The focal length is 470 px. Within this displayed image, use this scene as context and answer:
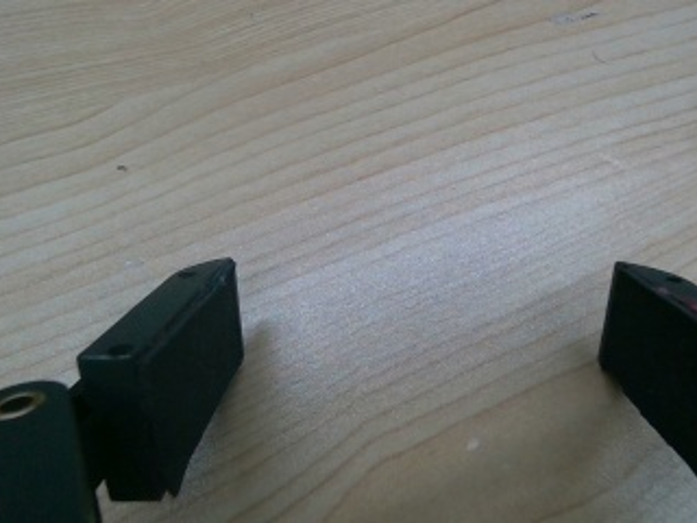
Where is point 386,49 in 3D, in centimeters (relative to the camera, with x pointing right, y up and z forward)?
(1.2, 6.8, 15.0)

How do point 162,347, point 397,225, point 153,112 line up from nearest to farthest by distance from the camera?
point 162,347
point 397,225
point 153,112

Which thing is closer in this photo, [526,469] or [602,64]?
[526,469]

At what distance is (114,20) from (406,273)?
0.132 meters

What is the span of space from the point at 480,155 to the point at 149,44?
0.366 ft

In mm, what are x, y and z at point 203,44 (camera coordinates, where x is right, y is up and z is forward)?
(-46, 70, 154)

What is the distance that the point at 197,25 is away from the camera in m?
0.159

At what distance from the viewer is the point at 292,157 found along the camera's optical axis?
0.434 ft

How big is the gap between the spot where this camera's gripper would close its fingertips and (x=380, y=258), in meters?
0.013

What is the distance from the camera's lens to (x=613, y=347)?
0.090 meters

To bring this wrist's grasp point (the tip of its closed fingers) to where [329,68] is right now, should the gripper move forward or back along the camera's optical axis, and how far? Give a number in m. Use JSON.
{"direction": "forward", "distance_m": 0.035}

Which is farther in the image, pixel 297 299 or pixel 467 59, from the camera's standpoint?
pixel 467 59

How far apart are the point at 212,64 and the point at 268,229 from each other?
64 millimetres

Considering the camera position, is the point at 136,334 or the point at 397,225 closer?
the point at 136,334

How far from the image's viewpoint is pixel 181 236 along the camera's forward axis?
123 millimetres

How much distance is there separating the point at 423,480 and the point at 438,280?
45 mm

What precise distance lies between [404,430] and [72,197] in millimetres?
104

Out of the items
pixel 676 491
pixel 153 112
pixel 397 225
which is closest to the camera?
pixel 676 491

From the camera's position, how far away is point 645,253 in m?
0.114

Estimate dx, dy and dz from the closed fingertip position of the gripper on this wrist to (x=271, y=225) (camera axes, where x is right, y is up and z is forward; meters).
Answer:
(-0.036, 0.017, 0.010)

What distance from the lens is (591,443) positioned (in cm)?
9.6

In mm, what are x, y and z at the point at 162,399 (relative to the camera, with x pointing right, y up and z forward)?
(-25, -19, 66)

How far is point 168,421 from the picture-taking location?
68 mm

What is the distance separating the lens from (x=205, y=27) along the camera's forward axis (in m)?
0.158

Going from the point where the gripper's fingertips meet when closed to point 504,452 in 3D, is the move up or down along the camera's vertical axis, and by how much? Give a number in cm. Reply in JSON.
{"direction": "down", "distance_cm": 3.2}

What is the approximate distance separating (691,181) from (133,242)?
0.148m

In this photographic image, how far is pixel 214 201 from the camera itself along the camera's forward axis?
127mm
